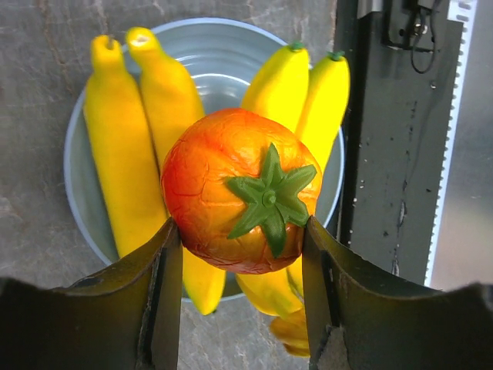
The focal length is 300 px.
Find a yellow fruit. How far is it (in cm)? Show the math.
Location: (119, 132)
Edge pixels: (92, 151), (150, 136)
Span in the image = sqrt((150 - 92)**2 + (151 - 136)**2) = 60 px
Physical span ~ 3.4 cm
Distance = focal length * physical span / span in the image = 300 * 3.4 / 60 = 17.0 cm
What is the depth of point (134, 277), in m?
0.077
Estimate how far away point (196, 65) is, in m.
0.212
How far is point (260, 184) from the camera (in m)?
0.120
